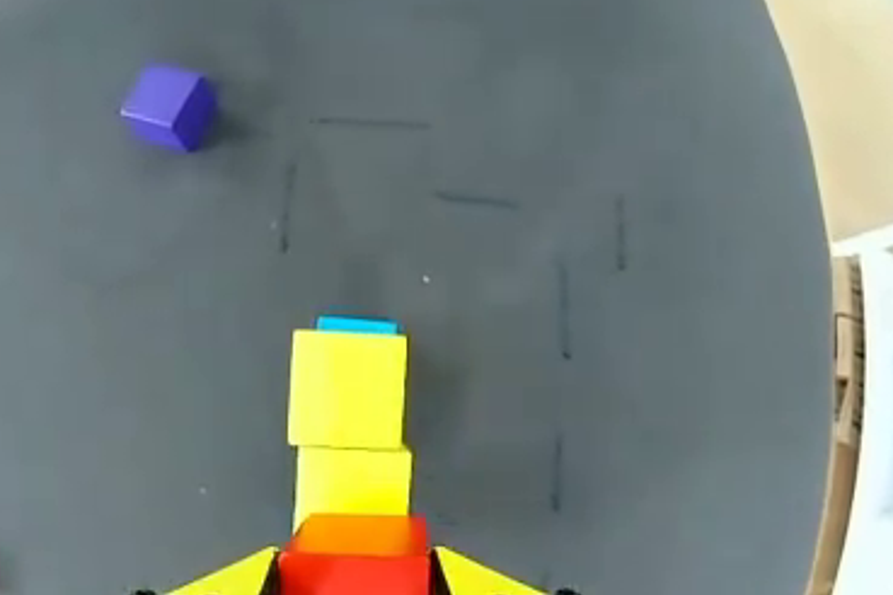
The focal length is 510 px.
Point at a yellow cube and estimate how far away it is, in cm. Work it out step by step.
Position in the image: (344, 376)
Endpoints: (344, 446), (350, 332)
Apparent size = sqrt((350 - 344)^2 + (446 - 332)^2) = 114 px
Real size: about 3.0 cm
Distance = focal length * real size / apparent size = 510 * 3.0 / 114 = 13.4 cm
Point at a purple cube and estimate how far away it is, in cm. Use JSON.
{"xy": [173, 102], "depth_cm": 19.2}
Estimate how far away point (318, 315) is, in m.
0.22
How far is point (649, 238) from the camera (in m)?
0.23
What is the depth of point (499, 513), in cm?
22.4
